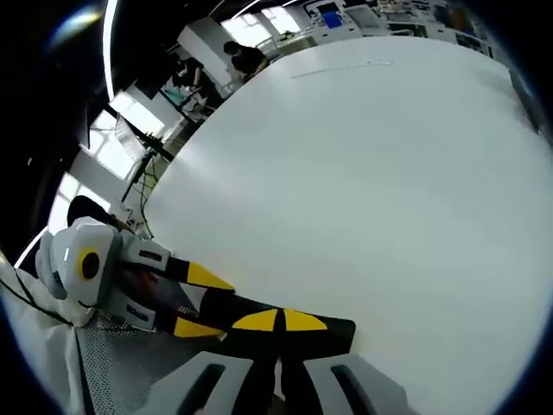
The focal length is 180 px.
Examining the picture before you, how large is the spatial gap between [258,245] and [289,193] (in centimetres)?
6.6

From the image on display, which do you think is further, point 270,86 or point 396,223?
point 270,86

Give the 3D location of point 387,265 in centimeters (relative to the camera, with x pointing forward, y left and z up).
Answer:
(11.3, -7.9, -3.1)

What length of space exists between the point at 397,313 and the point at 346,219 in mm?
88

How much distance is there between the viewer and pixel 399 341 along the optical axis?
0.08 meters

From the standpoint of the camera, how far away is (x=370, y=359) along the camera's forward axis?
87mm

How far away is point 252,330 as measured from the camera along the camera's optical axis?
72 millimetres

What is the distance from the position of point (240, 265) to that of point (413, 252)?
16.2 centimetres

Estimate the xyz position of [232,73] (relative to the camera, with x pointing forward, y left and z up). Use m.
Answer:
(2.102, 0.732, 2.373)

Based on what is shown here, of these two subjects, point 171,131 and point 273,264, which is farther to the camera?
point 171,131

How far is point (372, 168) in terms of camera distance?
15.6 cm

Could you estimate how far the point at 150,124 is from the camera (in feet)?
7.92

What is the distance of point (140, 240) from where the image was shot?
12.9 centimetres

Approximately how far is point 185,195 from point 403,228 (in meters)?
0.40

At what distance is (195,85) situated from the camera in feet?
5.31

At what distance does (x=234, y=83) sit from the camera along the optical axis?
219.7 centimetres

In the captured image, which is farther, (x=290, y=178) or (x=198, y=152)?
(x=198, y=152)
